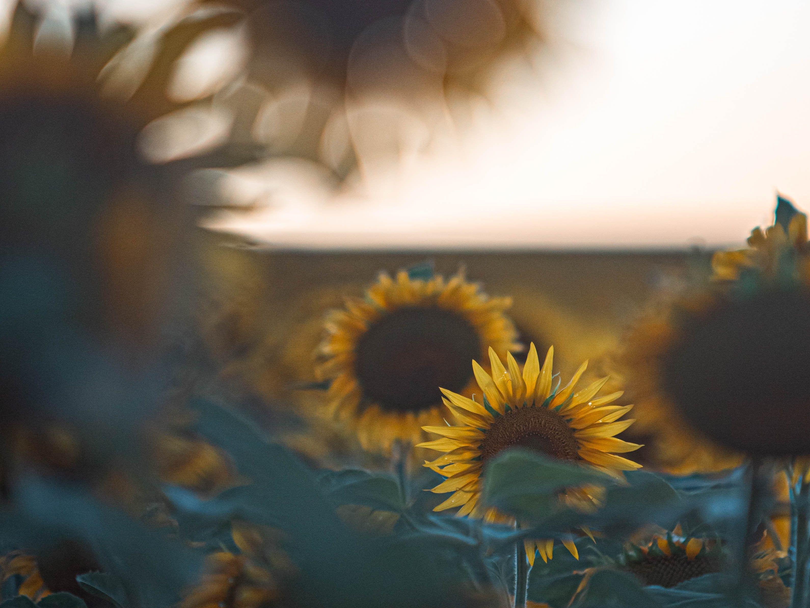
Which one is closer to the lens, the sunflower at (x=793, y=363) or the sunflower stem at (x=800, y=550), in this image? Answer in JSON.

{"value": "sunflower"}

